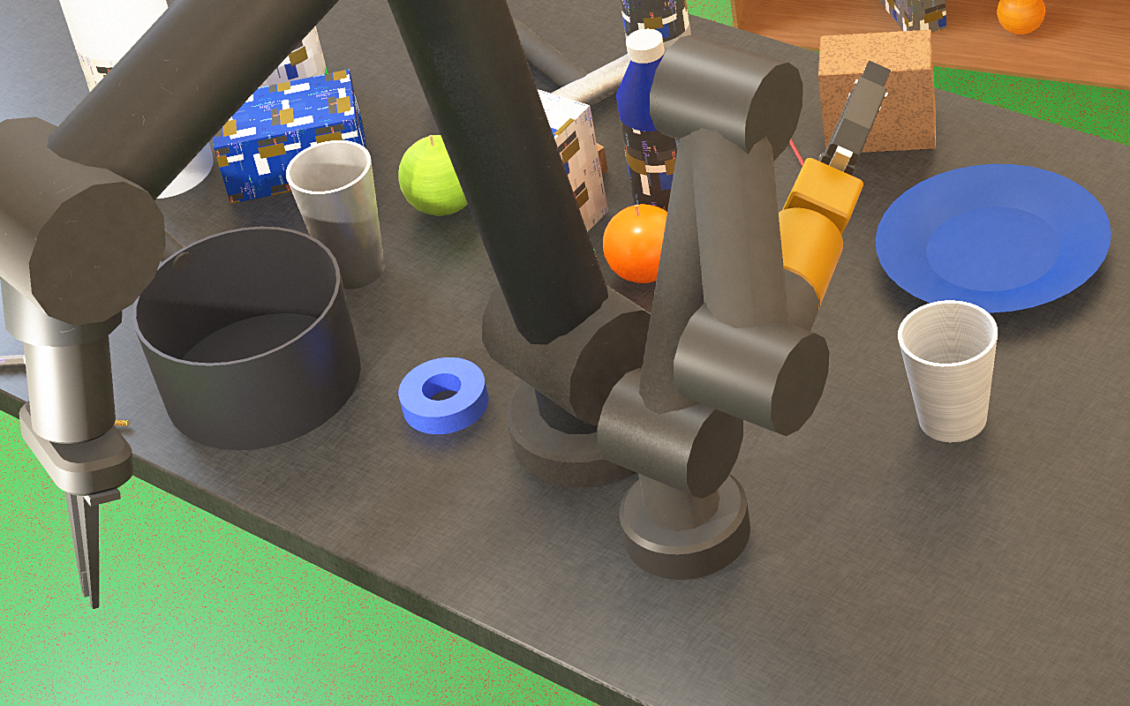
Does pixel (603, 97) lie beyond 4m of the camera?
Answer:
No
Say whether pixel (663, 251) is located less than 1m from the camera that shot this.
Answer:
No
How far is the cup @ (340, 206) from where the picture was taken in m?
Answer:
2.07
